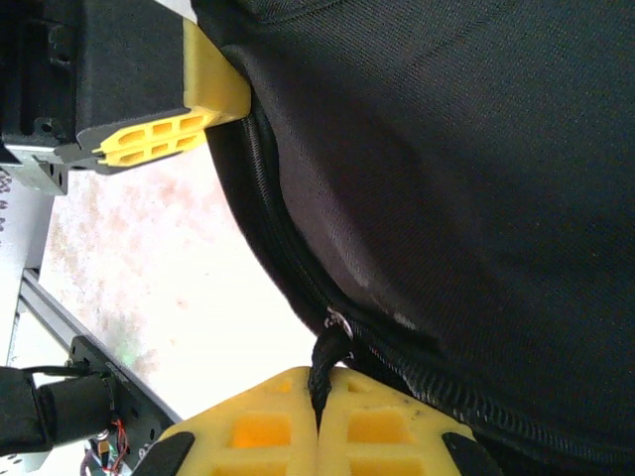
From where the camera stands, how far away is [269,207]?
13.2cm

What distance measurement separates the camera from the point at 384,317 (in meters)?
0.10

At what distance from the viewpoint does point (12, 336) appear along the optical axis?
613mm

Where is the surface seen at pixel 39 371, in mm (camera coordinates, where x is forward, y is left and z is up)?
(378, 273, -126)

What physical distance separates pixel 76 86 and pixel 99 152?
2.4 centimetres

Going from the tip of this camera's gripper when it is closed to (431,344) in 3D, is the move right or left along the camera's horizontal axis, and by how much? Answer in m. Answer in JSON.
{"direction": "right", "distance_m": 0.028}

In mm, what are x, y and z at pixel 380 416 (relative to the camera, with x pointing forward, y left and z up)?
(71, -11, -32)

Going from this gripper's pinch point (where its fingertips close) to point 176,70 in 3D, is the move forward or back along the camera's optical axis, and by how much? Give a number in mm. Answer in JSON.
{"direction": "forward", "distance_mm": 45}

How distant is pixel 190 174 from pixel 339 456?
0.35 metres

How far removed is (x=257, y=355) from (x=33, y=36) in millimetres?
241

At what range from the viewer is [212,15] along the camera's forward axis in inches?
6.47

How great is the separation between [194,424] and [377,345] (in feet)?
0.16

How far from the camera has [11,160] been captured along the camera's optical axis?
0.14 meters

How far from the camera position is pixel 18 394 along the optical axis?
1.098ft

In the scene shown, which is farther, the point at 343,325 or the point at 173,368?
the point at 173,368

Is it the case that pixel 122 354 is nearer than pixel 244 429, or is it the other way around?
pixel 244 429

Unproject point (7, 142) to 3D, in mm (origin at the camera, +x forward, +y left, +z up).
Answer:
(121, 97, 31)

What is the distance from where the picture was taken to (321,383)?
3.17 inches

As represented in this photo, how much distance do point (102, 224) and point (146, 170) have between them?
10.4cm

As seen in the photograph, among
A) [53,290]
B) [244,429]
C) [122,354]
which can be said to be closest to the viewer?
[244,429]

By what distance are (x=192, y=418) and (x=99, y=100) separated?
109 millimetres

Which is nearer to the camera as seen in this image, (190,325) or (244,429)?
(244,429)

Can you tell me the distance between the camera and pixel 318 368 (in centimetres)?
8.5

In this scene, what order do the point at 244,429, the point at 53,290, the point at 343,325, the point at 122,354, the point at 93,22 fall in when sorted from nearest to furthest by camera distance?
the point at 244,429
the point at 343,325
the point at 93,22
the point at 122,354
the point at 53,290

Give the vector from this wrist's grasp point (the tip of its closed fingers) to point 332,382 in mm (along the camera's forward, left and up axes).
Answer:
(-11, -3, 6)

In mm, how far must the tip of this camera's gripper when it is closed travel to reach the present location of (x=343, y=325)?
17

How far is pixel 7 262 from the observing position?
58.4 centimetres
